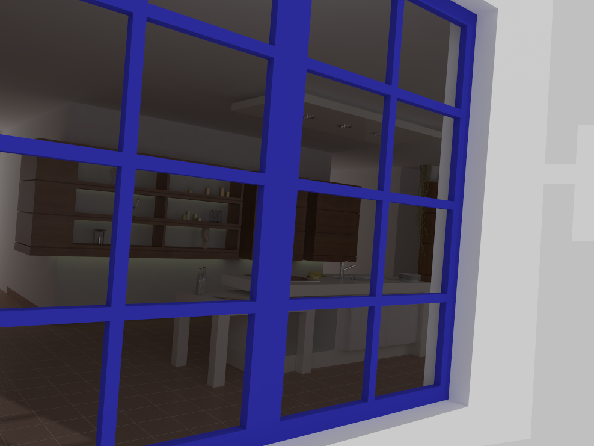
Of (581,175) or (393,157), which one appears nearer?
(581,175)

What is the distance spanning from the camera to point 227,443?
1.36 m

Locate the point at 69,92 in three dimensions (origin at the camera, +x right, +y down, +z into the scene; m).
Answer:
(-2.36, -1.34, 5.53)

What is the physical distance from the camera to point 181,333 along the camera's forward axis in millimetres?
4679

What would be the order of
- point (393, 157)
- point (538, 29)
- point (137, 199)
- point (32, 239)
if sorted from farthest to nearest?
point (393, 157) → point (137, 199) → point (32, 239) → point (538, 29)

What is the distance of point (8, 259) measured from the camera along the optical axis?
7849 millimetres

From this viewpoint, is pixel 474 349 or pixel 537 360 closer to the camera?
pixel 474 349

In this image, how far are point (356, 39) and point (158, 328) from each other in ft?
13.7

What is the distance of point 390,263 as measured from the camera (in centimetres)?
961

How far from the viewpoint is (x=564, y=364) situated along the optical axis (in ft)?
7.82

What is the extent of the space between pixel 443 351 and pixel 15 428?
2.59 metres

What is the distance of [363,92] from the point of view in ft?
15.2

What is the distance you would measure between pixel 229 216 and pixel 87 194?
1.87m

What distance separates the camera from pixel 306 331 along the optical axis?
15.6 feet

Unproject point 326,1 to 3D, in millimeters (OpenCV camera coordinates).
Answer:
(157, -1166, 2811)

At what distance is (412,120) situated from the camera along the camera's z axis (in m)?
5.58

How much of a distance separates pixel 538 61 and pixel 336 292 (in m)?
3.12

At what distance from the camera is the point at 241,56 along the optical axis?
386 centimetres

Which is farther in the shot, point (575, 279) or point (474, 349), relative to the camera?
point (575, 279)

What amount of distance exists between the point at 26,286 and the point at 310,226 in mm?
3920

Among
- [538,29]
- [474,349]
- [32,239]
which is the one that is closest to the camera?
[474,349]

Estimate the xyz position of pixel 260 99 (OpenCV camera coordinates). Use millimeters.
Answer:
(-323, -1101, 4742)

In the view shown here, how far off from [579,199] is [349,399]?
241 cm
